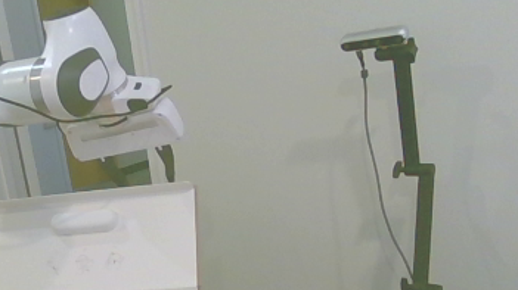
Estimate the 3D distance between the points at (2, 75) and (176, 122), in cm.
27.0
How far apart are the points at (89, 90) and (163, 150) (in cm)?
20.7
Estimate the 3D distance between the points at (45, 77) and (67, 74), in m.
0.031
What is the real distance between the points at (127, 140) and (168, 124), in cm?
8.2
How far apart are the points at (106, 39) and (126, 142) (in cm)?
17.7
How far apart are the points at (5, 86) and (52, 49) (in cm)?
8.7
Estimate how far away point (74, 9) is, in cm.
83.3
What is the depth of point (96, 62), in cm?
82.1
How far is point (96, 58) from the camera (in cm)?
82.2
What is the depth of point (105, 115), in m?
0.909
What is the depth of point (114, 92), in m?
0.896
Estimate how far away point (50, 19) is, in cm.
82.7
